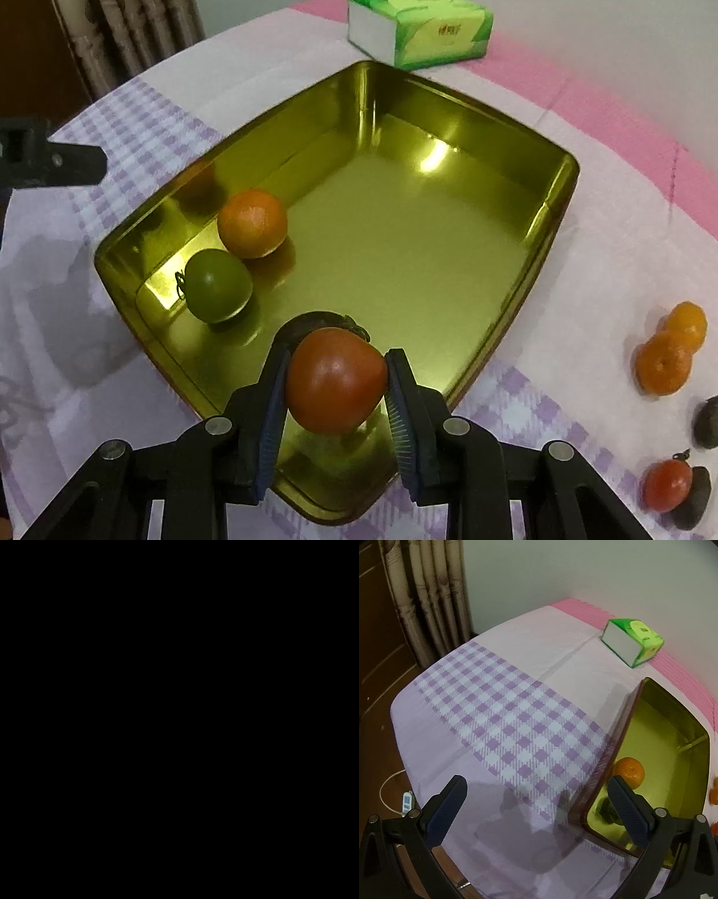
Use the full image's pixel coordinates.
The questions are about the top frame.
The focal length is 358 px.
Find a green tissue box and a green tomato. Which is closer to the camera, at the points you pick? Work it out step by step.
Green tissue box: at (418, 26), depth: about 27.1 cm
Green tomato: at (218, 286), depth: about 16.3 cm
Comparison: 16.3 < 27.1
Closer: green tomato
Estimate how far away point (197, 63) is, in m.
0.352
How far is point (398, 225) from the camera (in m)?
0.210
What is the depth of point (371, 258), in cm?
19.9
